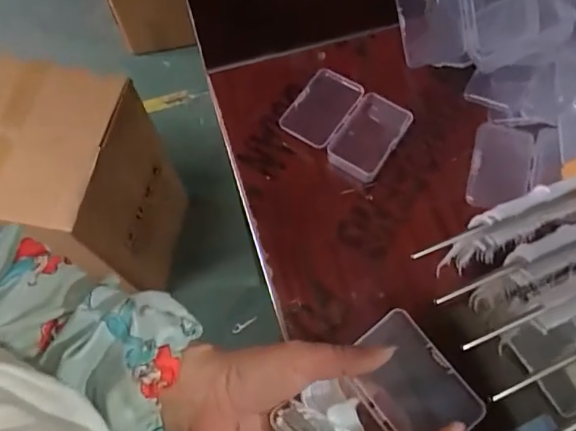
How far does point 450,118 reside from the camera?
0.525 meters

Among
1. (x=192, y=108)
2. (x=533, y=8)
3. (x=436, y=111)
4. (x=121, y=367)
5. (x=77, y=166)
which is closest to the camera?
(x=121, y=367)

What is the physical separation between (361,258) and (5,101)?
2.316 ft

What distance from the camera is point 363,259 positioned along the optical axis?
1.489ft

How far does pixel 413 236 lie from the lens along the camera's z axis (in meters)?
0.446

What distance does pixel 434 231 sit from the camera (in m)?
0.441

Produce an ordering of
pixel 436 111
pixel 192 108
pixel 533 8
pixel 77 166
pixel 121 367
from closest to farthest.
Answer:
pixel 121 367 < pixel 533 8 < pixel 436 111 < pixel 77 166 < pixel 192 108

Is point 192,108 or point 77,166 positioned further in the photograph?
point 192,108

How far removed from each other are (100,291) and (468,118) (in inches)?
15.88

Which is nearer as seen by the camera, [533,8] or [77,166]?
[533,8]

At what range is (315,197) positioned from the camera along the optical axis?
19.10 inches

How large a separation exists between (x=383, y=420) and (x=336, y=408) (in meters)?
0.029

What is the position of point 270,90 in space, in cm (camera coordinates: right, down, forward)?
(-1.9, -13.3, 53.2)

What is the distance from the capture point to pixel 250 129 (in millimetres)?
521

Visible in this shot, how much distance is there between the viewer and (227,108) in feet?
1.752

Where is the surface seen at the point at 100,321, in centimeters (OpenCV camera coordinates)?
(-11.0, 6.2, 29.4)

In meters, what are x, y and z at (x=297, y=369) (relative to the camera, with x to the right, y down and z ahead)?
(0.005, 0.091, 0.295)

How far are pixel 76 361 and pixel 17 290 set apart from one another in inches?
2.40

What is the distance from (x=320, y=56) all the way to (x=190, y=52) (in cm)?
116.5

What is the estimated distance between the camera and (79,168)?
2.861ft

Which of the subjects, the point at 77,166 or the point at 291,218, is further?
the point at 77,166

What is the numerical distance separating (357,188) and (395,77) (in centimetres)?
15.2

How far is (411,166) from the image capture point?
0.488m
